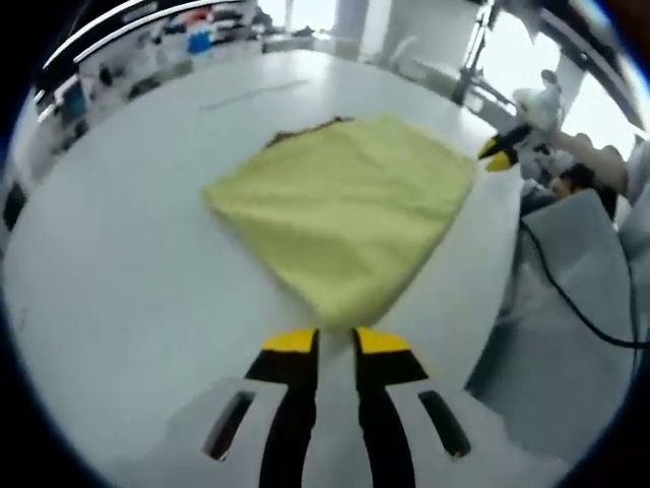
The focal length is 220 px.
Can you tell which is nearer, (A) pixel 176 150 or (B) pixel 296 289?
(B) pixel 296 289

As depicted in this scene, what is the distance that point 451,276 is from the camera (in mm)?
184

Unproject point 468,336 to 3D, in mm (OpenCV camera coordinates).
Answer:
(122, 88, 151)

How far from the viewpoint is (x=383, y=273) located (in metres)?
0.172

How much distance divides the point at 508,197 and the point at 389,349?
1.213 feet

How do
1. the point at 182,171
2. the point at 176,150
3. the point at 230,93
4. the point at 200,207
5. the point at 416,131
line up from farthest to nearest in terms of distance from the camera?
the point at 230,93 → the point at 416,131 → the point at 176,150 → the point at 182,171 → the point at 200,207

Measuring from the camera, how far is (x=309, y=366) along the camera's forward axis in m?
0.074

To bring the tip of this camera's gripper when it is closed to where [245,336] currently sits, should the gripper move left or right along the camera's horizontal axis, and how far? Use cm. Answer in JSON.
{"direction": "left", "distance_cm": 6.0}

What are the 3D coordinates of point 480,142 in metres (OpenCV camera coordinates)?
(0.359, -0.232, 0.398)

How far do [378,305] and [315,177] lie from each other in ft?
0.470

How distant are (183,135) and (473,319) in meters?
0.467

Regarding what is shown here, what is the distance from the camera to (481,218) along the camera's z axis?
239mm

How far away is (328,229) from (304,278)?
0.146ft

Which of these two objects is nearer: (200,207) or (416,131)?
(200,207)

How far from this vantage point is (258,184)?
0.206m

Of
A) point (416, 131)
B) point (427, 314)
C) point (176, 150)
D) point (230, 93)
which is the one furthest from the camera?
point (230, 93)

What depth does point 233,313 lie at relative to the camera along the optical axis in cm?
14.2

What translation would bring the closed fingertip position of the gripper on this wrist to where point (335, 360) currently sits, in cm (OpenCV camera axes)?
(0.4, 3.5, 1.0)

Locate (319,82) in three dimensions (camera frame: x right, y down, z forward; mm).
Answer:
(-35, -398, 450)

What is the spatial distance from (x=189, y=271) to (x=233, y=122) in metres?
0.266

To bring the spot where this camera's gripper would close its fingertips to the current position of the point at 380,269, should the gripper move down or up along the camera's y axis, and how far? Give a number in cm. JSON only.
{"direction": "up", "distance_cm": 2.5}

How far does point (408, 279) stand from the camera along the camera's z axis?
0.571ft

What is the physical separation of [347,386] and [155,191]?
0.947ft

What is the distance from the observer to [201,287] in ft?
0.485

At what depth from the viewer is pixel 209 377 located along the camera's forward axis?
11.1 centimetres

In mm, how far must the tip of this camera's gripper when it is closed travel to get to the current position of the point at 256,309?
59
